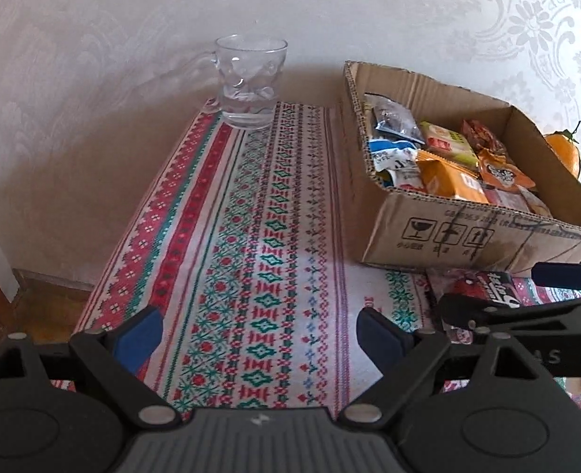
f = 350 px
distance from camera to pixel (416, 200)? Round it. Reply in plain English.
From the lens, pixel (416, 200) is about 8 inches away.
Pick the farther one: pixel (301, 354) or pixel (194, 425). Reply in plain English.
Of pixel (301, 354) and pixel (194, 425), the one sitting further away is pixel (301, 354).
Depth reading at pixel (124, 261)? Round it. Reply in plain English.
The z-distance from the camera to pixel (124, 261) is 9 inches.
